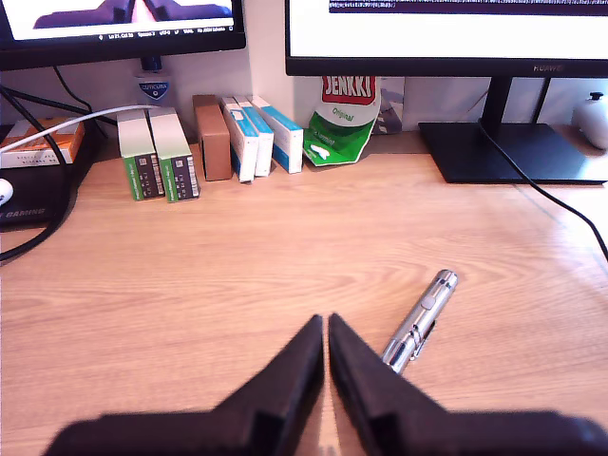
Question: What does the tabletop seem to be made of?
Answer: wood or wood-look laminate

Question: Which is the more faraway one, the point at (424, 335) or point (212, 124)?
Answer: Probably point (212, 124).

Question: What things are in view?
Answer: monitors, small boxes, a green and white bag, a silver pen-like object, cables, a bottle, gripper fingers

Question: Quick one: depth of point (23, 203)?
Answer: The depth is 41 cm.

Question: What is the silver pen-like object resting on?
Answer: the desk

